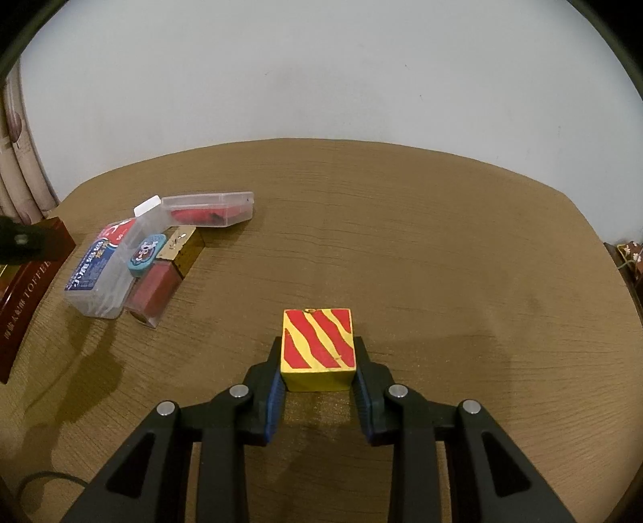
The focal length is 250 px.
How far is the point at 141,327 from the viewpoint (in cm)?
12.9

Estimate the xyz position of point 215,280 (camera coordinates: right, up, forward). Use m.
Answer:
(-0.071, -0.010, 0.152)

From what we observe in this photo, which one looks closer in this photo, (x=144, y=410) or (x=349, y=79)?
(x=144, y=410)

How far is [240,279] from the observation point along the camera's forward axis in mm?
152

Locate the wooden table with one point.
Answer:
[442, 241]

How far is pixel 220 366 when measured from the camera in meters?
0.114

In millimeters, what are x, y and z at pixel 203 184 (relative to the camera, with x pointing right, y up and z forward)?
(-136, 91, 245)

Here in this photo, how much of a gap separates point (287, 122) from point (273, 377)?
0.344 meters

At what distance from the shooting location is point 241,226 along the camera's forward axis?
18.6cm

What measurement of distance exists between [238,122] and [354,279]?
0.316 metres

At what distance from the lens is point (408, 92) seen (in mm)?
262

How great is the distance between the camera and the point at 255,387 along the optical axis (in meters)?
0.073

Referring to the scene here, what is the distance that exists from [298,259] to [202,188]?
16.2 centimetres

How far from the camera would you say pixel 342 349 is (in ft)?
0.299

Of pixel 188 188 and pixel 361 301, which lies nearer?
pixel 361 301

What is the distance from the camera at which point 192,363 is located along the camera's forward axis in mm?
115

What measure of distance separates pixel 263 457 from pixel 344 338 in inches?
2.78

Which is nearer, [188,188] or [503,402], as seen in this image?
[503,402]
